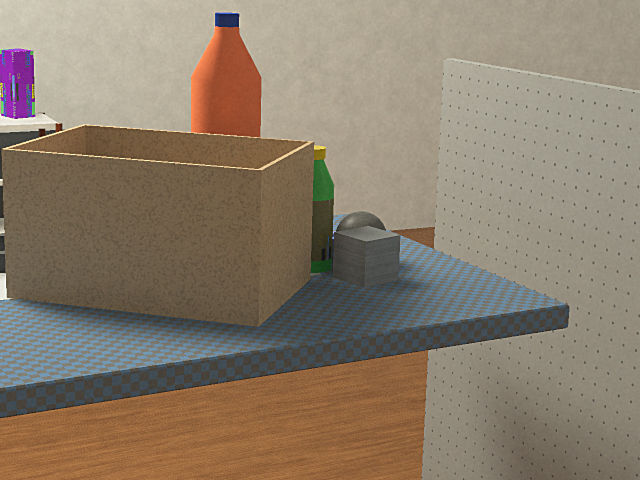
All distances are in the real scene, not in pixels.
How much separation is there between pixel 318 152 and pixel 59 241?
34.0 cm

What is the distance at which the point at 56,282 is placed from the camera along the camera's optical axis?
4.466 feet

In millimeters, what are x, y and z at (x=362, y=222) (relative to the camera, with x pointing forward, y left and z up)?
(1546, -54, 22)

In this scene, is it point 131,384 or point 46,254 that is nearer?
point 131,384

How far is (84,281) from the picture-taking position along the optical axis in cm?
135.1

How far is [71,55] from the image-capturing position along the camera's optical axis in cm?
483.2

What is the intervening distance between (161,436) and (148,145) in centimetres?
188.7

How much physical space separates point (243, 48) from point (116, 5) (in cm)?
349.8

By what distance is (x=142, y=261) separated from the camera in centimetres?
132.7

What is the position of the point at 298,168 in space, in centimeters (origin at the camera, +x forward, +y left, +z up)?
(139.8, 2.5, 8.2)

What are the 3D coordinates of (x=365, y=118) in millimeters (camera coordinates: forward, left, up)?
(5461, -203, 542)

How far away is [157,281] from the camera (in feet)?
4.354

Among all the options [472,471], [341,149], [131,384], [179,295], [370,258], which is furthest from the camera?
[341,149]

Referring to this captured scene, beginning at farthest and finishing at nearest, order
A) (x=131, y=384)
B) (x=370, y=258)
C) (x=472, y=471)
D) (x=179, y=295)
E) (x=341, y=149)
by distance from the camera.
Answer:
(x=341, y=149) → (x=472, y=471) → (x=370, y=258) → (x=179, y=295) → (x=131, y=384)

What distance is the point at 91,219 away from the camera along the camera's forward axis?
4.369 feet

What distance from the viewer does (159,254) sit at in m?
1.319

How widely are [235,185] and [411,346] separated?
25.9 cm

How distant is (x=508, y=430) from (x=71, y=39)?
134.43 inches

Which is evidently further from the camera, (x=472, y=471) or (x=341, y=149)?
(x=341, y=149)

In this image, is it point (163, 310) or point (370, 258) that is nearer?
point (163, 310)

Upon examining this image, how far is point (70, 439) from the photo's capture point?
127.25 inches

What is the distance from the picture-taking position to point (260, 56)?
5177 mm

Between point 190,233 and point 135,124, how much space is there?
12.422 ft
